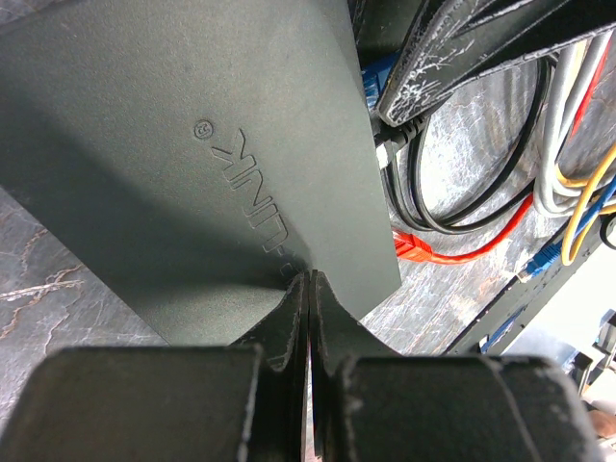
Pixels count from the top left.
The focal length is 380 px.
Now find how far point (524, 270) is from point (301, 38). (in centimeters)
Close to 32.7 centimeters.
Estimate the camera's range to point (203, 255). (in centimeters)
It's 12.0 centimeters away.
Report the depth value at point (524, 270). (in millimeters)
348 millimeters.
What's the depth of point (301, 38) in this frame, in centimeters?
Close to 10.4 centimeters.
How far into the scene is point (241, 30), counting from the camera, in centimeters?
Estimated at 9.4 centimeters.
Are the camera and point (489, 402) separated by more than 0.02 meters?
Yep.
